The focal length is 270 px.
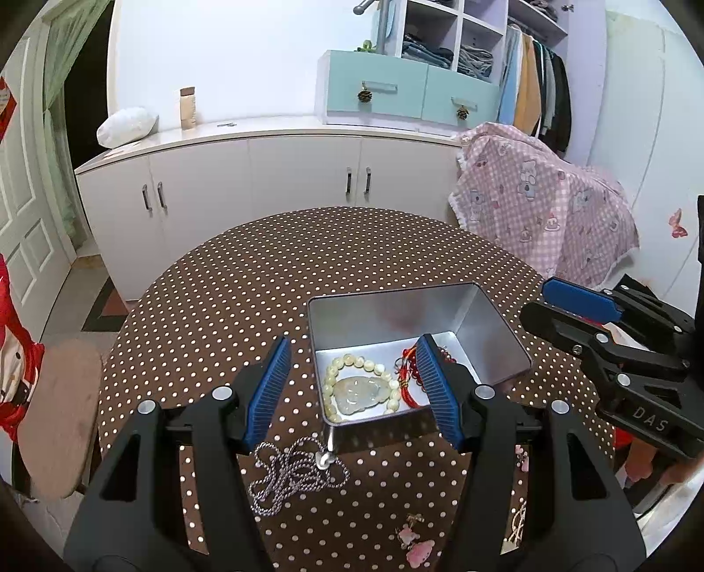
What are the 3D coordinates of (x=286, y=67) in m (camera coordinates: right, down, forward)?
(-0.307, -0.931, 0.953)

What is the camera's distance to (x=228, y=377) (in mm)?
194

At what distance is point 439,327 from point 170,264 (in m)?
1.082

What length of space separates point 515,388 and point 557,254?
657 mm

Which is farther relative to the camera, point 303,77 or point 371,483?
point 303,77

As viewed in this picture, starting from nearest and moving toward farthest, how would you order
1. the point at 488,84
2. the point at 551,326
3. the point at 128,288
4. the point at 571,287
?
the point at 551,326 → the point at 571,287 → the point at 488,84 → the point at 128,288

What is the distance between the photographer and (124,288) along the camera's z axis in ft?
3.084

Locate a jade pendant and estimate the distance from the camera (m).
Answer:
(359, 392), 0.191 m

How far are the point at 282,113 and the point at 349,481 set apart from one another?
134.4cm

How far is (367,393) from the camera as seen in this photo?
0.191m

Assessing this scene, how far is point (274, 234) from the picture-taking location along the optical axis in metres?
0.368

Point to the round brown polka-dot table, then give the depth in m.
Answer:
[247, 282], 0.287 m

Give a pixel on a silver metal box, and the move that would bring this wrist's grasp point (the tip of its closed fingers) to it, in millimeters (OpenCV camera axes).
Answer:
(497, 339), offset (112, 17, 55)

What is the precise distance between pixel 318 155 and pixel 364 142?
0.161 metres

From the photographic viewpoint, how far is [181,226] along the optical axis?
85.6 cm

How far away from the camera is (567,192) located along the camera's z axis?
0.574 m

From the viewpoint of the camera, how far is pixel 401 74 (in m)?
0.787

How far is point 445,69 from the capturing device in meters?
0.791

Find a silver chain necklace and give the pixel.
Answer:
[295,475]

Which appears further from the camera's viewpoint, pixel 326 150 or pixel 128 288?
pixel 128 288

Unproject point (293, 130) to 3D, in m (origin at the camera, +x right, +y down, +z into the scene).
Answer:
(-0.191, -0.454, 0.771)

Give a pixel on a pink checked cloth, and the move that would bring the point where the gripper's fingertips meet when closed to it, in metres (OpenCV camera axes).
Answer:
(541, 207), offset (0.573, -0.232, 0.538)
